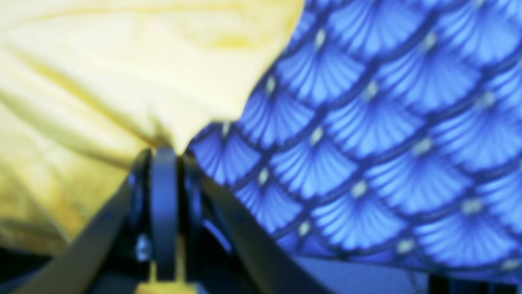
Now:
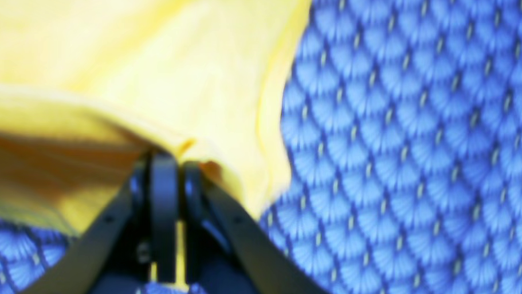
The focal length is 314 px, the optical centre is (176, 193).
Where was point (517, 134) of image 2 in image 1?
out of view
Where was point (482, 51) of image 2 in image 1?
out of view
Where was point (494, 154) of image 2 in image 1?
out of view
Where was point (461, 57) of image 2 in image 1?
out of view
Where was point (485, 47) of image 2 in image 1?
out of view
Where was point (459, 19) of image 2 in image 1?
out of view
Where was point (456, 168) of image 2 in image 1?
out of view
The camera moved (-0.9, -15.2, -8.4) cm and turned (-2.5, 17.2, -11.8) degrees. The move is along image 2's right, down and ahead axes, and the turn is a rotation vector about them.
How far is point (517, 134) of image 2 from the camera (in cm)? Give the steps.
Same point in image 1: out of view, so can't triangulate
Depth ≈ 23.0 cm
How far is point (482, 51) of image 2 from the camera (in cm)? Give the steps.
Same point in image 1: out of view, so can't triangulate
Depth ≈ 22.7 cm
